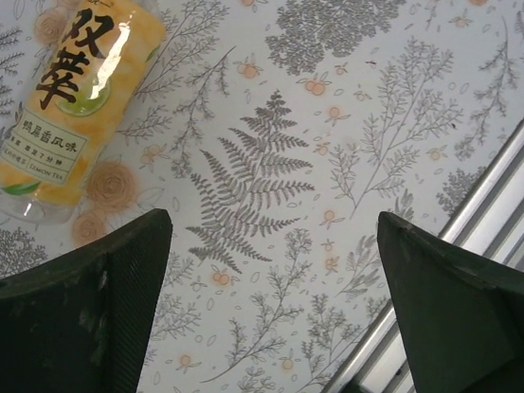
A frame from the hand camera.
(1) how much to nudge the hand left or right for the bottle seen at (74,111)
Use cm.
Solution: 13.7 centimetres to the left.
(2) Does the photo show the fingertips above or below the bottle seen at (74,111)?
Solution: Below.
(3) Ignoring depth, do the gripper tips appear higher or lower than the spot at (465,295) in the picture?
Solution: Higher.
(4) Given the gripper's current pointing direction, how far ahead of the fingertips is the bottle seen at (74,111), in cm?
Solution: 11.1 centimetres.
